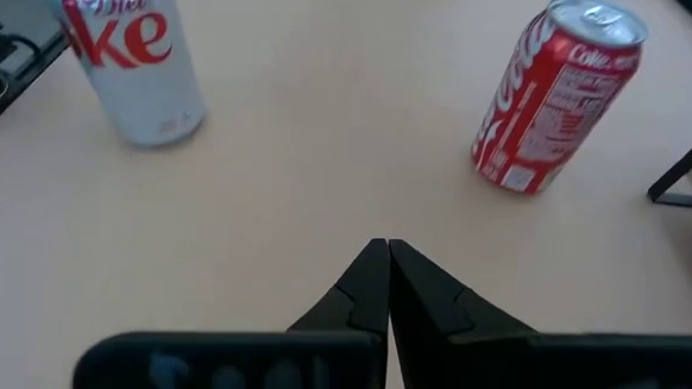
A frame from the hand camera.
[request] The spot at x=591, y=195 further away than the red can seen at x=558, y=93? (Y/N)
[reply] Y
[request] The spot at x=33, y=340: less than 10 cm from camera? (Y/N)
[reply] N
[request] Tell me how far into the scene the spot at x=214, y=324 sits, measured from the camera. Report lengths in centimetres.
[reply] 21.2 cm
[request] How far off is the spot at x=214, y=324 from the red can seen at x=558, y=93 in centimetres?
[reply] 23.0 cm
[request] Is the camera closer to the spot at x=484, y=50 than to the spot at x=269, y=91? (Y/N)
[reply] N
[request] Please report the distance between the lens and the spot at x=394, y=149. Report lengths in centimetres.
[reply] 30.7 cm
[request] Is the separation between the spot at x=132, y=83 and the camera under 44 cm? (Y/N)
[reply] Y
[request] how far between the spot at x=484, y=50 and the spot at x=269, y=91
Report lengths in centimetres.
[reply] 24.0 cm
